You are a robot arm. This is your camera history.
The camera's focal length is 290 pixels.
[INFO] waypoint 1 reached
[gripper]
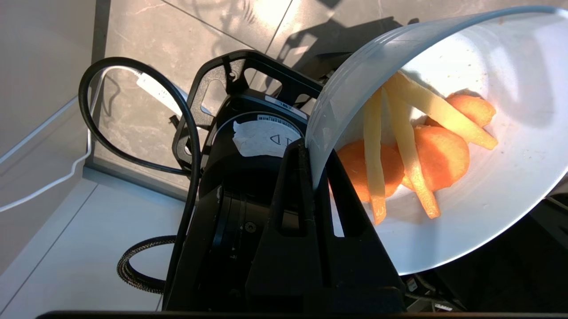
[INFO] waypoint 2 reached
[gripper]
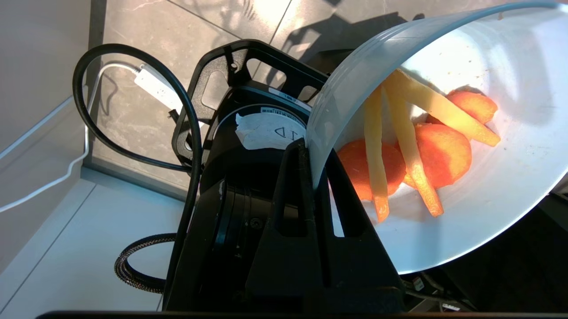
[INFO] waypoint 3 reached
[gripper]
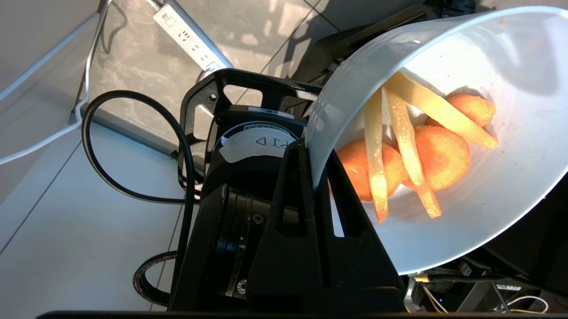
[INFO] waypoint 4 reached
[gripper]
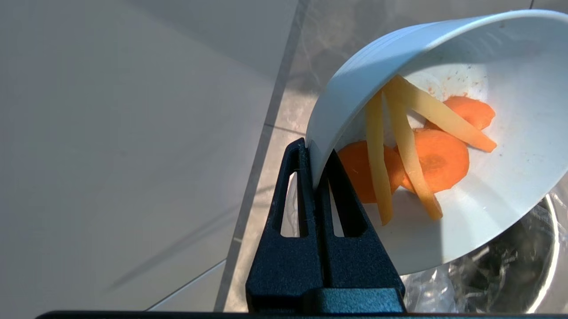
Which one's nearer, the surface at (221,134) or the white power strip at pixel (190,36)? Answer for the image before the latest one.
the surface at (221,134)
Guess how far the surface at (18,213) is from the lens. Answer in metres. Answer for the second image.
approximately 0.643 m
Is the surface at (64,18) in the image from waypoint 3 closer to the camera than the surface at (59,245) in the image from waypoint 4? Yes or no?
no
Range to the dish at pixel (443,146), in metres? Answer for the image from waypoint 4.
approximately 0.147 m
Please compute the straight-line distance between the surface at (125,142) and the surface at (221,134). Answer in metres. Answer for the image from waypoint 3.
approximately 0.805 m
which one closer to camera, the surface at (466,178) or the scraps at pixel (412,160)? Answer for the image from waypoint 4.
the scraps at pixel (412,160)
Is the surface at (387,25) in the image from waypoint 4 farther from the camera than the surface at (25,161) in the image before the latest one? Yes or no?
no
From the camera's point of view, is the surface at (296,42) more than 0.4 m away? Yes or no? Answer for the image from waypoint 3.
yes
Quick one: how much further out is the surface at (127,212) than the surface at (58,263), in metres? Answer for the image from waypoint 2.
approximately 0.189 m
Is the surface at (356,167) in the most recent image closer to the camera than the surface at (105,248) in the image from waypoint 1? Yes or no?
yes
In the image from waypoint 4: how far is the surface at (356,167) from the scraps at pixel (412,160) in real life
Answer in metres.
approximately 0.027 m
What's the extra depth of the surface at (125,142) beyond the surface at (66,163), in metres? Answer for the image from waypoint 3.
approximately 0.168 m
